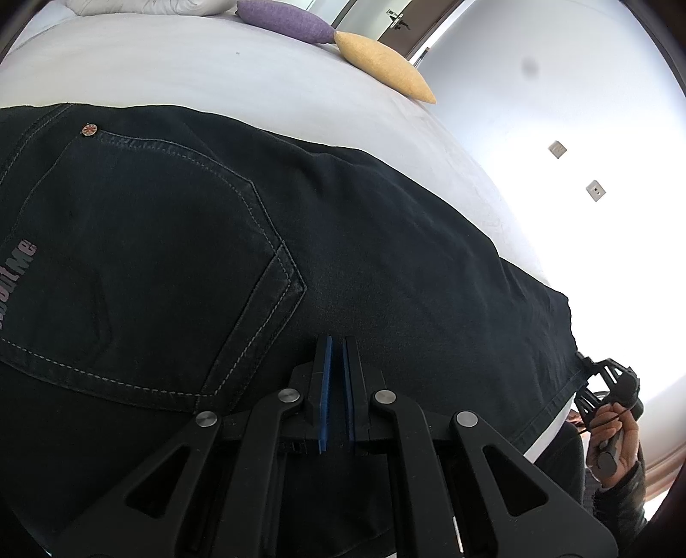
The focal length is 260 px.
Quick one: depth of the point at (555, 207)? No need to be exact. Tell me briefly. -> Maybe 1.24 metres.
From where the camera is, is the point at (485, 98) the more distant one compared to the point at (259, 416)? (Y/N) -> Y
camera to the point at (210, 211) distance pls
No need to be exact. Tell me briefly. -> Roughly 0.14 metres.
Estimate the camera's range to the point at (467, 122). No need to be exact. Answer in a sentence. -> That's 1.90 metres.
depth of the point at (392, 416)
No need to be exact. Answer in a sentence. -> It's 0.07 metres away.
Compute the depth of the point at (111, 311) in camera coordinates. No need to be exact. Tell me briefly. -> About 0.09 metres from the camera.
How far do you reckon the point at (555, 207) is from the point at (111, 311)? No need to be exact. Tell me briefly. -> Close to 1.92 metres.
